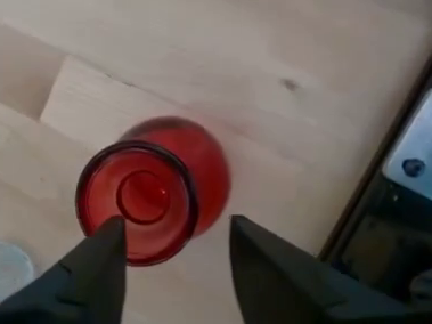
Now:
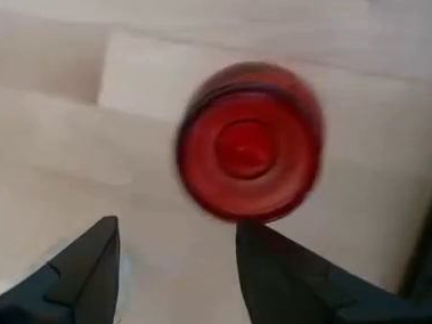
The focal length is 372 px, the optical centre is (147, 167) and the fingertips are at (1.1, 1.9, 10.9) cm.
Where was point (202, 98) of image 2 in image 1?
[117, 143]
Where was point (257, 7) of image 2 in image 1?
[197, 70]
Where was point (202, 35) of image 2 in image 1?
[144, 82]
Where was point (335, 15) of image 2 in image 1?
[261, 95]
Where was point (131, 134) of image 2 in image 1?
[62, 153]
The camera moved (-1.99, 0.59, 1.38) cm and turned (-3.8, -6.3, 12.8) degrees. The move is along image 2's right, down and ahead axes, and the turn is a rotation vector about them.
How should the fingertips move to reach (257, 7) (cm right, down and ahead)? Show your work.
In image 1: (197, 70)
Lens distortion: small
Without the rotation = (197, 70) rotated by (3.8, 6.3, -12.8) degrees = (214, 28)
Disparity in x = 214 - 257 = -43 px
Pixels from centre = 214 - 147 = 67 px
Depth = (focal length × move right - pixels from centre × move ahead) / disparity = (372 × (-1.99) - 67 × 1.38) / (-43) = (-740.28 - 92.46) / (-43) = -832.74 / (-43) = 19.4 cm
Right of the camera = (x - centre x) × depth / focal length = (257 - 147) × 19.4 / 372 = 5.7 cm
Down from the camera = (y - centre y) × depth / focal length = (7 - 167) × 19.4 / 372 = -8.3 cm
From the fingertips = (right, down, depth) - fingertips = (5.7, -8.3, 19.4) - (1.1, 1.9, 10.9) = (4.6, -10.2, 8.5) cm
Would closing now pinch that exact spot? no
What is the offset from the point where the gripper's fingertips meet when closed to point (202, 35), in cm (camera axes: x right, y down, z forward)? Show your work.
In image 1: (144, 82)
Lens distortion: small
Without the rotation = (144, 82) rotated by (3.8, 6.3, -12.8) degrees = (163, 54)
Disparity in x = 163 - 202 = -39 px
Pixels from centre = 163 - 147 = 16 px
Depth = (focal length × move right - pixels from centre × move ahead) / disparity = (372 × (-1.99) - 16 × 1.38) / (-39) = (-740.28 - 22.08) / (-39) = -762.36 / (-39) = 19.5 cm
Right of the camera = (x - centre x) × depth / focal length = (202 - 147) × 19.5 / 372 = 2.9 cm
Down from the camera = (y - centre y) × depth / focal length = (35 - 167) × 19.5 / 372 = -6.9 cm
From the fingertips = (right, down, depth) - fingertips = (2.9, -6.9, 19.5) - (1.1, 1.9, 10.9) = (1.8, -8.8, 8.6) cm
Would closing now pinch that exact spot? no
